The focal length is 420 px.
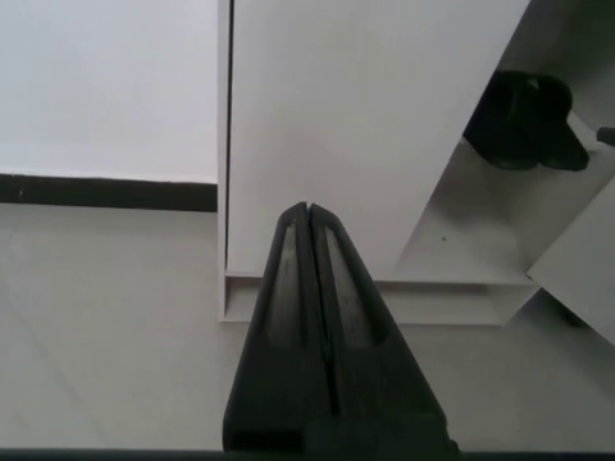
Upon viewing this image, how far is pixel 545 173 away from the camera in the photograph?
0.622 metres

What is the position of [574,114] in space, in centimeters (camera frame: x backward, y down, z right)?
(-57.2, -15.2, 34.8)

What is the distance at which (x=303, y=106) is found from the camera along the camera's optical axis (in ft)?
1.267

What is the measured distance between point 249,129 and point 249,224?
0.128 metres

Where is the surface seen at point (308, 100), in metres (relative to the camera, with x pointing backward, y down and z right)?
(-0.382, -0.119, -0.001)

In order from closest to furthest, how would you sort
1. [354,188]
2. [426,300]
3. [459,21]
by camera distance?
[459,21], [354,188], [426,300]

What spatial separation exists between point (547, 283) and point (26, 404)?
0.737m

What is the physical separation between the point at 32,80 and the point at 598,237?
2.605 feet

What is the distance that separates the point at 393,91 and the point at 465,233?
0.357 metres

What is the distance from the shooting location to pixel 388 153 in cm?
43.5

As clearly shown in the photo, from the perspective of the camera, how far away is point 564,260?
23.18 inches

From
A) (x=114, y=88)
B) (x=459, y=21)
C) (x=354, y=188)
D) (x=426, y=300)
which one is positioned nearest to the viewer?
(x=459, y=21)

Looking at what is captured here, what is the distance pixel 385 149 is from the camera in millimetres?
431

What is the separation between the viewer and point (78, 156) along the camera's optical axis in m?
0.661

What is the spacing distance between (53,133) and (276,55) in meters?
0.471

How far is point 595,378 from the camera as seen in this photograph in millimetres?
710

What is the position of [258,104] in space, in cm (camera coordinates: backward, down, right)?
(-37.8, -11.5, -4.6)

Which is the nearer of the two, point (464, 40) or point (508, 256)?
point (464, 40)

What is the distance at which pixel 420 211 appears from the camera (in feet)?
1.651

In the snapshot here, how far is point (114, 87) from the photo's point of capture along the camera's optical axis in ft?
1.948

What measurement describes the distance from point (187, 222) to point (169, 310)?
0.170 meters

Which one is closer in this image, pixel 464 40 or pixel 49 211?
pixel 464 40

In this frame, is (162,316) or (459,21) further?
(162,316)
